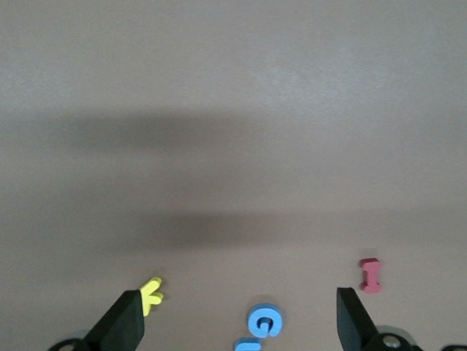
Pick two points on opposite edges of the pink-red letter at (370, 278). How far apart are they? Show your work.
Actual size ~ 3.4 cm
Edge pixels: (370, 258), (370, 293)
Apparent size = 293 - 258 = 35 px
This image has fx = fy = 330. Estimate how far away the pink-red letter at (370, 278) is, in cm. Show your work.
Depth = focal length * actual size / apparent size = 330 * 3.4 / 35 = 32.1 cm
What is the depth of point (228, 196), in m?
0.284
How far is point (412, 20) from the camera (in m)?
0.262
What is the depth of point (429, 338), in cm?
32.4
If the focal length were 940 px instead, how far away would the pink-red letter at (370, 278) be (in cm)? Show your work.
Depth = focal length * actual size / apparent size = 940 * 3.4 / 35 = 91.3 cm
